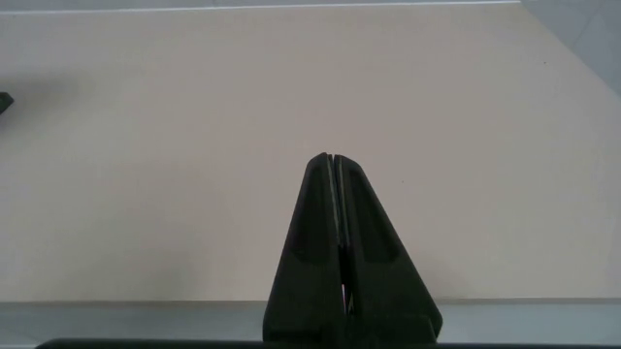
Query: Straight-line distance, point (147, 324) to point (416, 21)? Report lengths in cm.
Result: Just about 61.6 centimeters.
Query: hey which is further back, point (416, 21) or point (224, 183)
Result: Looks like point (416, 21).
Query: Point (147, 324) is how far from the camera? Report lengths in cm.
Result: It's about 27.8 centimeters away.
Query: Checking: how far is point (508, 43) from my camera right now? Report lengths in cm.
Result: About 53.0 centimeters.
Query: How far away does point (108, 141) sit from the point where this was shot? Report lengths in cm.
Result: 40.1 centimeters or so.
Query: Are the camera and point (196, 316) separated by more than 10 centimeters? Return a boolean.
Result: true
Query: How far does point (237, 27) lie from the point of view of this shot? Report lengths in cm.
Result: I'd say 58.9 centimeters.
